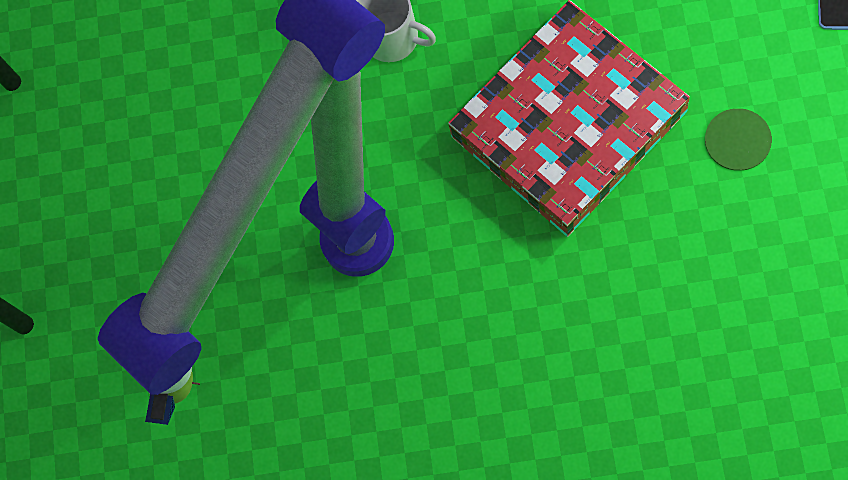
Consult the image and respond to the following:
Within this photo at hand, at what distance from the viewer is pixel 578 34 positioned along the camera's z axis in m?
2.05

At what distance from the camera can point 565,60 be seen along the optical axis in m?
2.04

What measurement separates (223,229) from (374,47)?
252mm

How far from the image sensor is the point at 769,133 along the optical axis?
203.1cm

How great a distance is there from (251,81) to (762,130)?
29.25 inches

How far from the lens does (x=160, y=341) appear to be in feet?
5.17

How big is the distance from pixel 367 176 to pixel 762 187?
556 millimetres

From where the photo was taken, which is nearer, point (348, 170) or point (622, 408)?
point (348, 170)

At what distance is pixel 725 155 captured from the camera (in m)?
2.03

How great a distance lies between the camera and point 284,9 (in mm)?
1490

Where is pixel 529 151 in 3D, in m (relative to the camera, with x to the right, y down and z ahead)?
(0.146, -0.122, 2.003)

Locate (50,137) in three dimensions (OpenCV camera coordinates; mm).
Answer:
(-555, -152, 2151)

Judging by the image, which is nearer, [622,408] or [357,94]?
[357,94]

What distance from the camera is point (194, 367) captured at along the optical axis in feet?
6.64

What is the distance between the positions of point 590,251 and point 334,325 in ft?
1.22

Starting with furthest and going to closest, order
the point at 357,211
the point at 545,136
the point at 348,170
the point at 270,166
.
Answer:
the point at 545,136, the point at 357,211, the point at 348,170, the point at 270,166

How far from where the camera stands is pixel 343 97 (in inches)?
62.62
